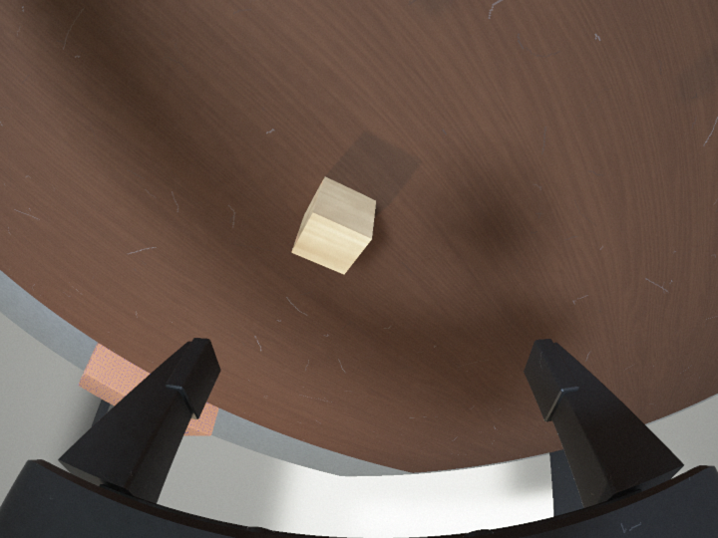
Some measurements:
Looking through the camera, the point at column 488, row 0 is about 8.8 centimeters away.
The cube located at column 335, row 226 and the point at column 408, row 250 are 5.7 centimeters apart.
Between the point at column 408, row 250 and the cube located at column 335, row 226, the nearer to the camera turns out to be the cube located at column 335, row 226.
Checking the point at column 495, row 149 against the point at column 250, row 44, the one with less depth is the point at column 250, row 44.
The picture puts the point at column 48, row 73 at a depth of 10.8 centimeters.
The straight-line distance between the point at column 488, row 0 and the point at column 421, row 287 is 15.9 centimeters.
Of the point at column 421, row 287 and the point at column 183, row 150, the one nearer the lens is the point at column 183, row 150.
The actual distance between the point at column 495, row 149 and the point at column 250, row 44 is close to 11.0 centimeters.
